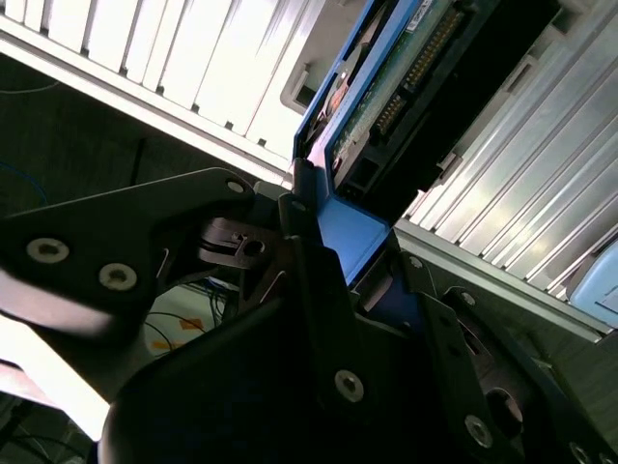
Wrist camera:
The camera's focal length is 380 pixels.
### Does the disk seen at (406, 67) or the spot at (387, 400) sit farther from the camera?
The disk seen at (406, 67)

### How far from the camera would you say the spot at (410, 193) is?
Approximately 12.8 centimetres

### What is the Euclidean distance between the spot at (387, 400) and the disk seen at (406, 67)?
Approximately 9.5 centimetres

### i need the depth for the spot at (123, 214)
Approximately 8.2 centimetres

